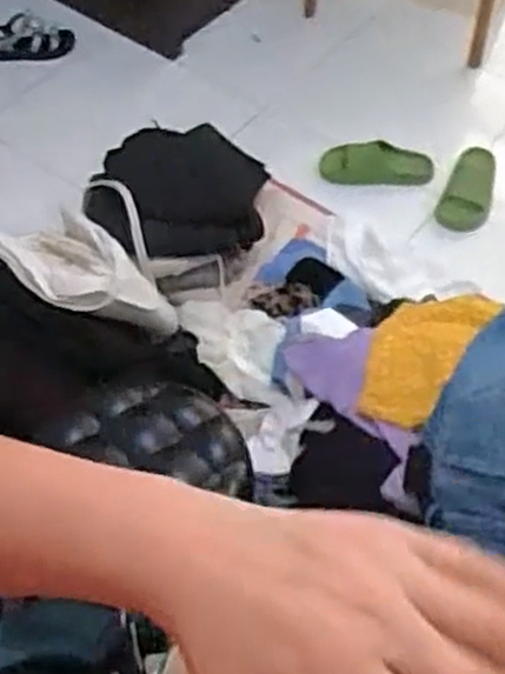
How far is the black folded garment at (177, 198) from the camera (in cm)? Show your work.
Edge pixels: (92, 178), (270, 178)
True size ≈ 35.8 cm
Apparent size = 270 - 92 = 178 px
Focal length ≈ 870 px
Distance from the camera = focal length × true size / apparent size = 870 × 35.8 / 178 = 175.0 cm
